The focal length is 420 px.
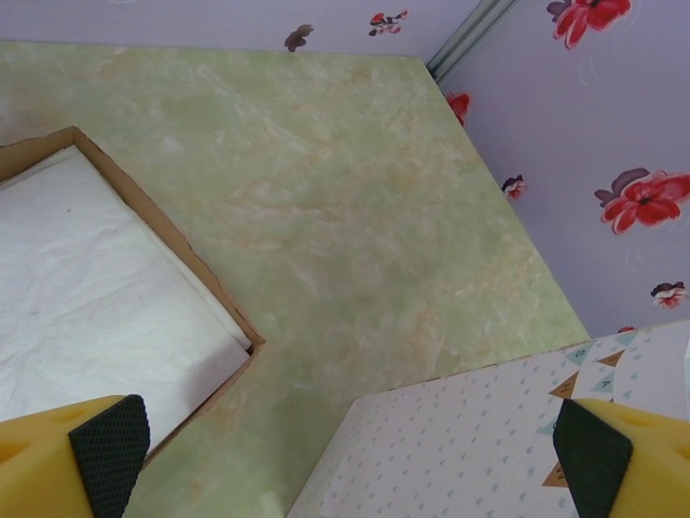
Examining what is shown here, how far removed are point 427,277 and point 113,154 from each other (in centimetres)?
34.1

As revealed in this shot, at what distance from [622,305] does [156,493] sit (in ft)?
2.18

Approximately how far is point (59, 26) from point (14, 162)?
0.16 meters

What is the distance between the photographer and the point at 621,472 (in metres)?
0.07

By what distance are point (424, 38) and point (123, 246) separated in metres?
0.56

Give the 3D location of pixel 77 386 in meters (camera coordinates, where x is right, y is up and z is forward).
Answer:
(-0.163, -0.078, 0.256)

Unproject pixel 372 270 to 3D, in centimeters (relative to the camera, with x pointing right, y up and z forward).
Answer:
(2.9, -1.2, 45.5)

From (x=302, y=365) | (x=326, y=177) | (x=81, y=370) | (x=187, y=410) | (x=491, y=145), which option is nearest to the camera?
(x=81, y=370)

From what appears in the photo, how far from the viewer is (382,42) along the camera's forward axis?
613 mm

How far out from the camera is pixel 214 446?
30.7 cm

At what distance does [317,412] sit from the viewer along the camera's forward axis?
0.36 metres

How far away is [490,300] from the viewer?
0.54 m

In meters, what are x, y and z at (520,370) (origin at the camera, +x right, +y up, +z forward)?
(0.096, -0.061, 0.230)

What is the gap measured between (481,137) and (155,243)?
59.9 cm

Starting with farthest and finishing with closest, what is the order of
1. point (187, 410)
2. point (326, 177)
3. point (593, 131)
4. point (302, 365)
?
point (593, 131) → point (326, 177) → point (302, 365) → point (187, 410)

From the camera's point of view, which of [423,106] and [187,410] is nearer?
[187,410]

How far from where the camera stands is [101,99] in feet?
1.22

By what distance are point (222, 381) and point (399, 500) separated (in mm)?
147

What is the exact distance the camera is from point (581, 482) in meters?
0.08

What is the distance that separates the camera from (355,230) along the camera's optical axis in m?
0.47

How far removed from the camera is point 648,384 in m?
0.16

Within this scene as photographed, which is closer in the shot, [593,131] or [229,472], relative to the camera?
[229,472]
